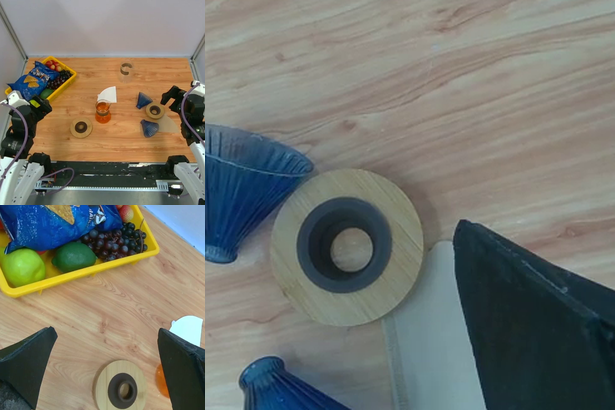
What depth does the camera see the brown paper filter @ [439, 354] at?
Estimated at 34.1 centimeters.

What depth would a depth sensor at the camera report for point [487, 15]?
Somewhere near 38.9 centimeters.

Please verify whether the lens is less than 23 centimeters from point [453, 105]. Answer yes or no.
No.

